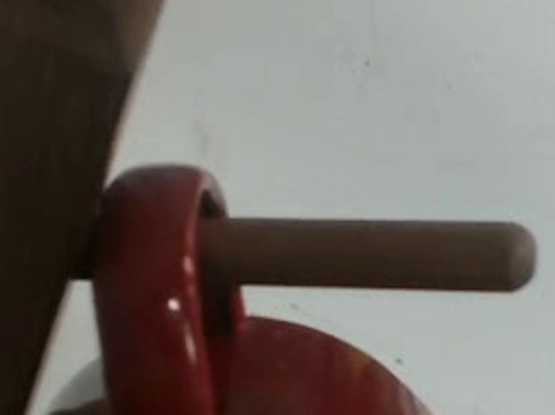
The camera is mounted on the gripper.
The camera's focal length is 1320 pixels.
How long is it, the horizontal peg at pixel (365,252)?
approximately 4.3 centimeters

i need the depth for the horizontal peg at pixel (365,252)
approximately 17.4 centimeters

